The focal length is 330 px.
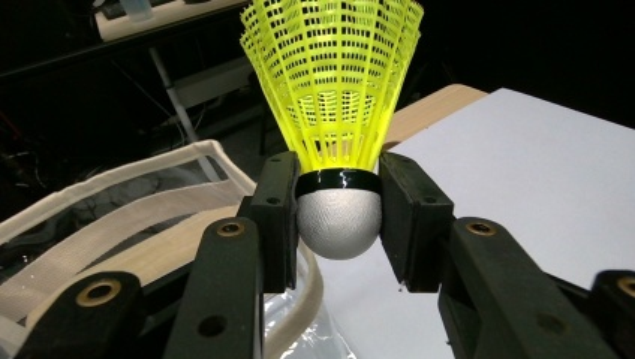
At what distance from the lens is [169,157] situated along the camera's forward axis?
215 millimetres

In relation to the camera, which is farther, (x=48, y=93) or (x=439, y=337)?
(x=48, y=93)

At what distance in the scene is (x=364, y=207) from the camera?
9.4 centimetres

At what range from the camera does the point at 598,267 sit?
0.320 m

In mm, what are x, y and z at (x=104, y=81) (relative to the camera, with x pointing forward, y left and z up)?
(1299, 860, 396)

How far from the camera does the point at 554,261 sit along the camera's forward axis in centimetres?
33.1

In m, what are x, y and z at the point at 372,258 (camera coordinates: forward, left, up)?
(0.364, -0.061, -0.088)

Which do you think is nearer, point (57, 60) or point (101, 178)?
point (101, 178)

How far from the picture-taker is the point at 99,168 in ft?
5.296

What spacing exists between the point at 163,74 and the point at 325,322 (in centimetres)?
139.2

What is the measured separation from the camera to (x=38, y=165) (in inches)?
59.05

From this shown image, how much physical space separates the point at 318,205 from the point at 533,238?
0.357m

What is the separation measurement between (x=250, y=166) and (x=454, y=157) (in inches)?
47.00

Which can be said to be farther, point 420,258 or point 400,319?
point 400,319

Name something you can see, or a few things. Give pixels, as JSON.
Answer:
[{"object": "shuttlecock", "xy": [337, 150]}]

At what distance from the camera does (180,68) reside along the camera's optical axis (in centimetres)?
143.5

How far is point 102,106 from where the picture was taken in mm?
1377

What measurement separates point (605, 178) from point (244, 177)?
0.454 meters
